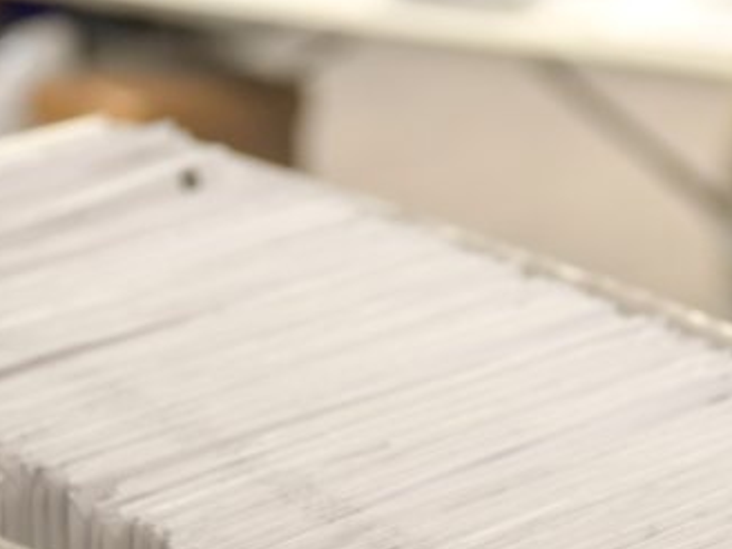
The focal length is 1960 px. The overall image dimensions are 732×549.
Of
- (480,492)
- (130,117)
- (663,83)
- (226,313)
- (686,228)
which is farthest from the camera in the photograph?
(663,83)

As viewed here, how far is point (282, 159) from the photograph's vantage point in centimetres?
361

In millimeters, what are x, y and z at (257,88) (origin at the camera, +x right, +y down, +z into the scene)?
(-198, -342, 3600)

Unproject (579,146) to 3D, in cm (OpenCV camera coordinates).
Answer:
(56, -34, 513)

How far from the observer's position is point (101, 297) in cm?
103

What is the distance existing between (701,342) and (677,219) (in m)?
3.60

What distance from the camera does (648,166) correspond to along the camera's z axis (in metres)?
4.95

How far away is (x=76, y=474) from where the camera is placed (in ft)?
2.80

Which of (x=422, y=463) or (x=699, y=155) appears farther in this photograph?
(x=699, y=155)

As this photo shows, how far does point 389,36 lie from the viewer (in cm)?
305

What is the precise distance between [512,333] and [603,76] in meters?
4.86

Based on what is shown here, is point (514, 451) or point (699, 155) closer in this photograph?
point (514, 451)

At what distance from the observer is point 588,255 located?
4314 millimetres

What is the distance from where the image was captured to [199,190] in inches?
45.7

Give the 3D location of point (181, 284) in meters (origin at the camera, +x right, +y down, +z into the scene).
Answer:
(-0.10, 0.01, 1.04)

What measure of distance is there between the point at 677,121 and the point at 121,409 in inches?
177

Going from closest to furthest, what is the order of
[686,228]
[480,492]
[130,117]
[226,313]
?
[480,492]
[226,313]
[130,117]
[686,228]

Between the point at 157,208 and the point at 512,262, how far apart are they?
0.21 meters

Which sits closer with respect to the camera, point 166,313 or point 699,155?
point 166,313

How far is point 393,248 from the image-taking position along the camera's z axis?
3.54 feet

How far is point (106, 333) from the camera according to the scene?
39.2 inches

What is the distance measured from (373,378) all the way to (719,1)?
2.22m

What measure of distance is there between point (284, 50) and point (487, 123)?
95cm
